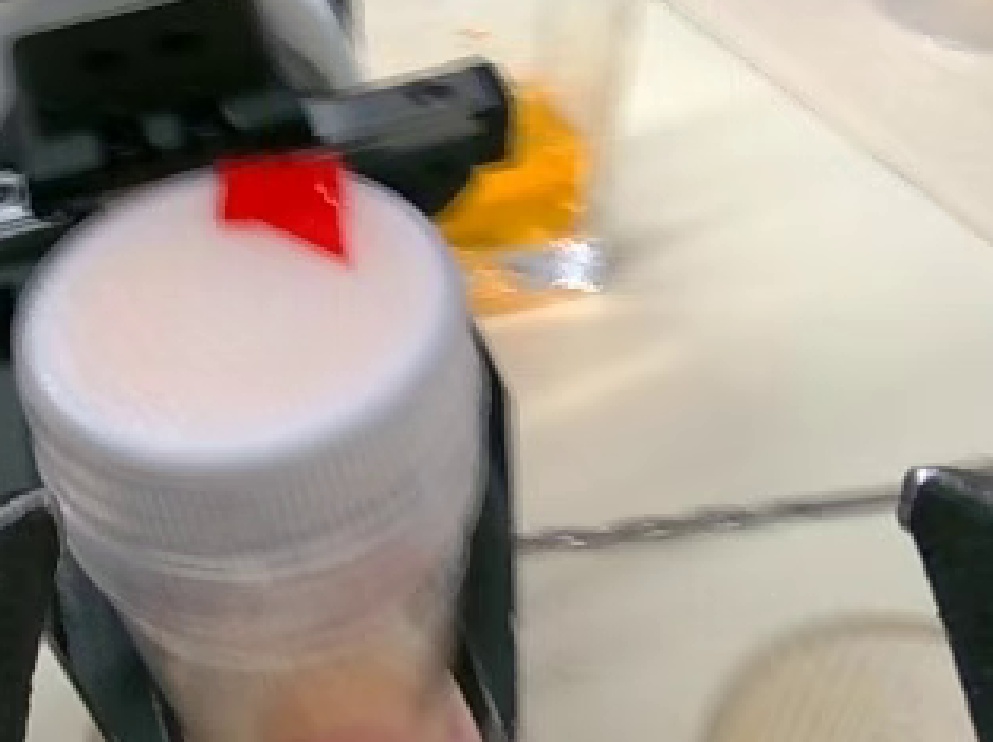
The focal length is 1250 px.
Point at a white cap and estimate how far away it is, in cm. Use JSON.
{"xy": [255, 407], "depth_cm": 9.4}
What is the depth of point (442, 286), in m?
0.104
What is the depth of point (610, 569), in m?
0.323
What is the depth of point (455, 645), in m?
0.130
